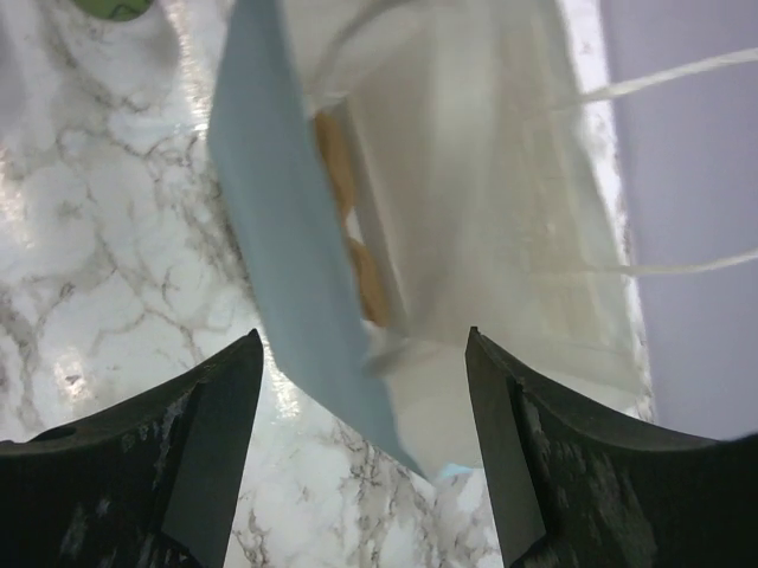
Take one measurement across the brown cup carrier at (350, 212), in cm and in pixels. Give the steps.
Actual size ≈ 18.9 cm
Edges: (324, 114), (381, 326)
Size in pixels = √((381 - 324)² + (326 - 114)²) = 220 px
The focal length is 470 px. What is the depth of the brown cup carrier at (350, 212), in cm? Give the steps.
Depth = focal length × actual size / size in pixels = 470 × 18.9 / 220 = 40.4 cm
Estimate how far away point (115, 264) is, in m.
0.366
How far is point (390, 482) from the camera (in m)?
0.463
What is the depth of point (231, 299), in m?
0.399
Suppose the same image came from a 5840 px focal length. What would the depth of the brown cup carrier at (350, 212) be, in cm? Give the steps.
Depth = focal length × actual size / size in pixels = 5840 × 18.9 / 220 = 501.7 cm
